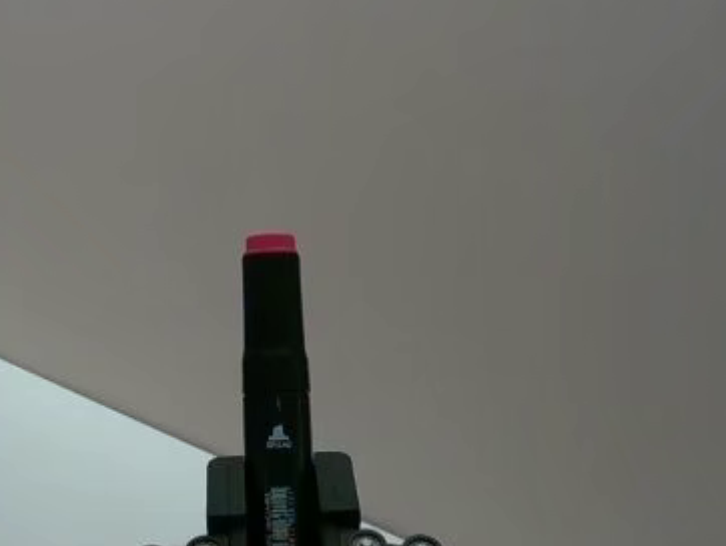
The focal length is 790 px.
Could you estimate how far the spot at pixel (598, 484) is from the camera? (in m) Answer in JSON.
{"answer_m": 0.430}
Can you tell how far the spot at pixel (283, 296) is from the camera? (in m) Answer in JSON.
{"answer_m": 0.157}
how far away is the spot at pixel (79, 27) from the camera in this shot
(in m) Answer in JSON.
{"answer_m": 0.479}
